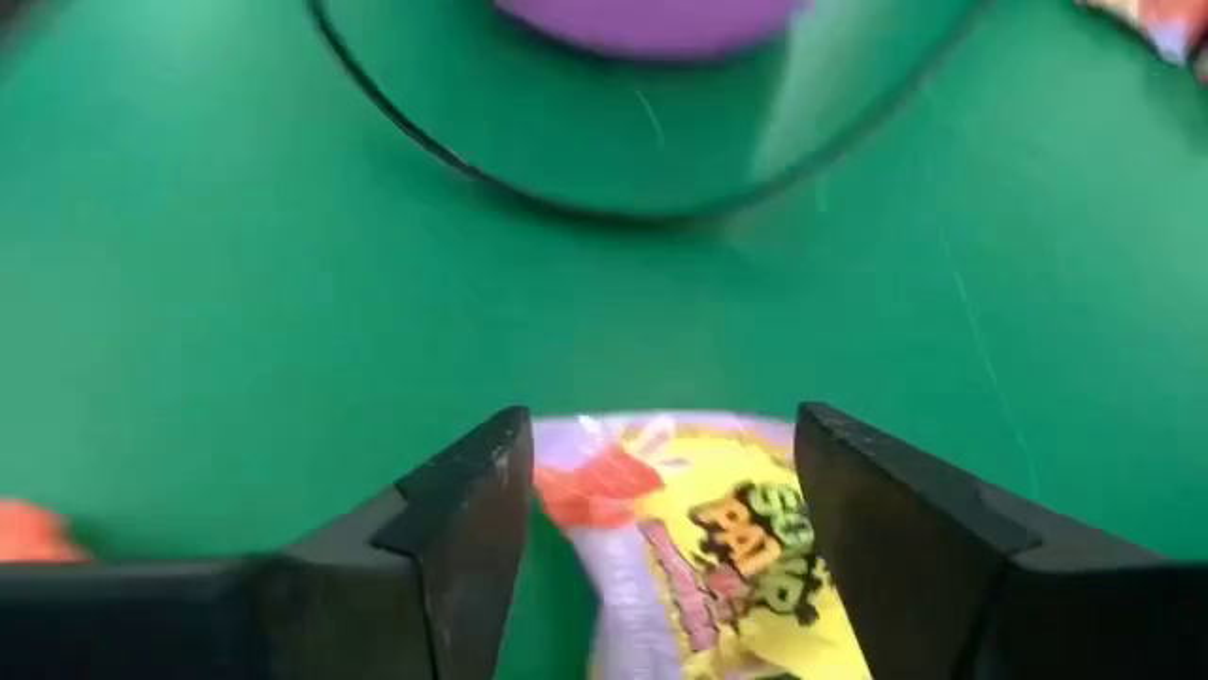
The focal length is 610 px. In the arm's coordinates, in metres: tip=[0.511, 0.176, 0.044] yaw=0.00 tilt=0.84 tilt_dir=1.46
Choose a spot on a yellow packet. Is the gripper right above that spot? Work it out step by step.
Yellow packet: pixel (661, 463)
Spot straight below the gripper: (635, 477)
Offset right in the image ≈ 0.006 m
Offset up in the image ≈ 0.003 m
Image right, in the arm's axes = (cos(yaw), sin(yaw)) = (cos(0.00), sin(0.00)) = (1.000, 0.000)
Image up, in the arm's axes = (-sin(yaw), cos(yaw)) = (0.000, 1.000)
Move = offset right × image right + offset up × image up = 0.006 × (1.000, 0.000) + 0.003 × (0.000, 1.000) = (0.006, 0.003) m
Goal = tip + move = (0.511, 0.176) + (0.006, 0.003) = (0.517, 0.179) m
Length of the move = √(0.006² + 0.003²) = 0.007 m
Lined up (within 0.02 m)? 0.007 < 0.02, so yes
